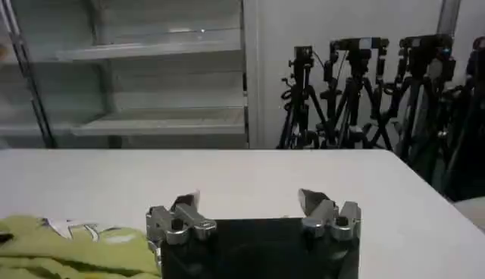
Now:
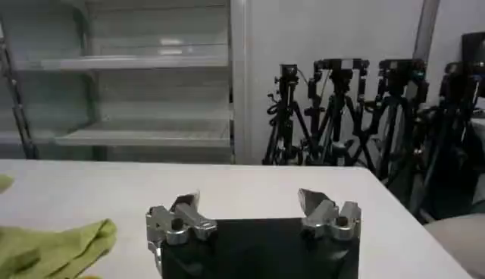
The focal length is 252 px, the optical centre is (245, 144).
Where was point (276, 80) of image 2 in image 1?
[291, 64]
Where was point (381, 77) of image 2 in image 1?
[402, 56]
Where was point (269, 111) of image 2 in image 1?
[283, 96]
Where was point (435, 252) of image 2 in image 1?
[471, 237]
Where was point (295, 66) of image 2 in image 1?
[310, 48]
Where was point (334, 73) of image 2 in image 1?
[351, 54]
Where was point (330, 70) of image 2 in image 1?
[347, 51]
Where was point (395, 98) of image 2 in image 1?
[416, 79]
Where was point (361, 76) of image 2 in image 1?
[379, 56]
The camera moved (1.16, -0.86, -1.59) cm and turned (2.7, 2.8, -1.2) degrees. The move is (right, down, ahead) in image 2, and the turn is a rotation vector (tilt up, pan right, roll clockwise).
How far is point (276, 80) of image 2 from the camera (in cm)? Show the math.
Same point in image 1: (291, 64)
Lens distortion: small
With the camera's turn undone = (291, 64) rotated by (-2.7, -2.8, 1.2) degrees = (279, 78)
Parallax in x = 279 - 276 = 3 px, too small to triangulate
Depth by eye ≈ 122.1 cm
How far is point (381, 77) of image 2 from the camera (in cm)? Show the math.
Same point in image 1: (402, 56)
Lens distortion: small
With the camera's turn undone = (402, 56) rotated by (-2.7, -2.8, 1.2) degrees = (385, 74)
Parallax in x = 385 - 381 = 4 px, too small to triangulate
Depth by eye ≈ 135.2 cm
